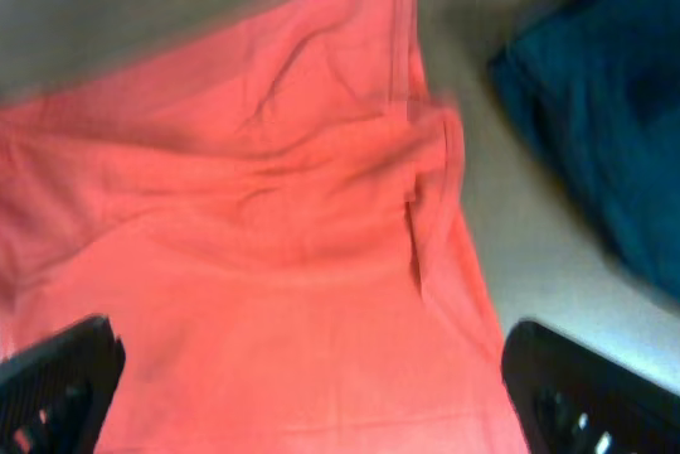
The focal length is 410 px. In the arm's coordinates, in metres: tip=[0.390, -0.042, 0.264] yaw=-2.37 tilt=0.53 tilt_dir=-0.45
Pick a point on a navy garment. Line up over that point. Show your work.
Navy garment: pixel (605, 76)
Spot straight below the gripper: (371, 287)
Gap right in the picture ~ 0.147 m
Gap up in the picture ~ 0.139 m
Picture right, in the arm's axes = (cos(yaw), sin(yaw)) = (cos(-2.37), sin(-2.37)) = (-0.717, -0.697)
Picture up, in the arm's axes = (-sin(yaw), cos(yaw)) = (0.697, -0.717)
Move = gap right * picture right + gap up * picture up = 0.147 * (-0.717, -0.697) + 0.139 * (0.697, -0.717) = (-0.009, -0.202) m
Goal = tip + move = (0.390, -0.042) + (-0.009, -0.202) = (0.381, -0.244) m
Length of the move = sqrt((-0.009)**2 + (-0.202)**2) = 0.202 m
Lined up before moving (within 0.02 m)? 0.202 >= 0.02, so no
